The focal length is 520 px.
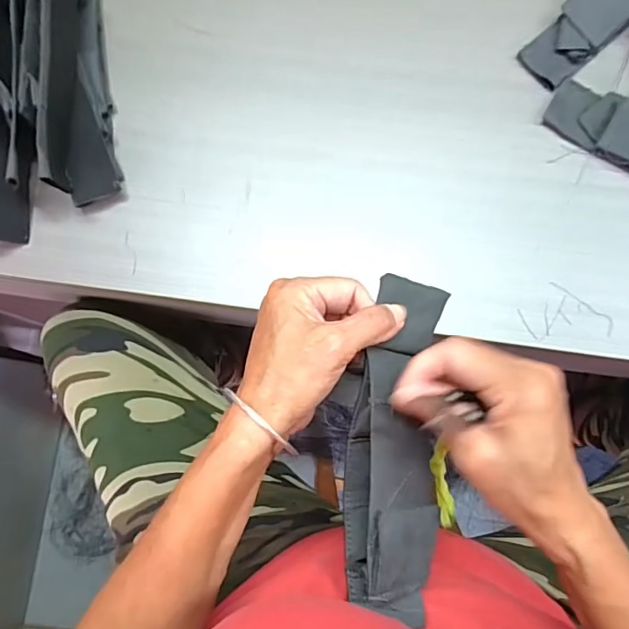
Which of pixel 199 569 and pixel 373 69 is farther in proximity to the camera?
pixel 373 69

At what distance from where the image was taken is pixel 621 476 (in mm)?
486

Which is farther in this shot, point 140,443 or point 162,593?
point 140,443

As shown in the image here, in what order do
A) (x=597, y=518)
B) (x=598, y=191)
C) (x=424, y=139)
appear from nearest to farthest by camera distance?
(x=597, y=518) → (x=598, y=191) → (x=424, y=139)

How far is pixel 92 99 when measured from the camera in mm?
466

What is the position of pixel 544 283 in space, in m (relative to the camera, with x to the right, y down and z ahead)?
(0.195, -0.024, 0.439)

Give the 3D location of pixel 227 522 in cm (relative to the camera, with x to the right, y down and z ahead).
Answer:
(-5.1, 12.3, 29.2)

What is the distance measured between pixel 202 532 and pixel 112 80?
0.404 m

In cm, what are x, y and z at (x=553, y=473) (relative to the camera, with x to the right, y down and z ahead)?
(11.9, 8.0, 24.8)

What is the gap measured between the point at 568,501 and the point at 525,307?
21.6cm

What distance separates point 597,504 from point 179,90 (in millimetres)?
476

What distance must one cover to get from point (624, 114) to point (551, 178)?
7.1cm

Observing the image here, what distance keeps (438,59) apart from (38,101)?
332 mm

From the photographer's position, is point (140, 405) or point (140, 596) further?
point (140, 405)

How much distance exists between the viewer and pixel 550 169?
0.455 meters

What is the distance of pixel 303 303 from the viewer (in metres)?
0.289

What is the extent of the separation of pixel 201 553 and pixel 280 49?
0.444 meters

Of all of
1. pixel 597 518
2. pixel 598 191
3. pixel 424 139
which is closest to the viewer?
pixel 597 518

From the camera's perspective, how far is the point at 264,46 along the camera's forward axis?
51.4 centimetres

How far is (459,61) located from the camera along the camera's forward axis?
1.584 ft

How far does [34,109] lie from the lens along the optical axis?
41.8cm

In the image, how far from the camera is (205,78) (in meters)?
0.511

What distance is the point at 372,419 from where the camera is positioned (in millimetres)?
288
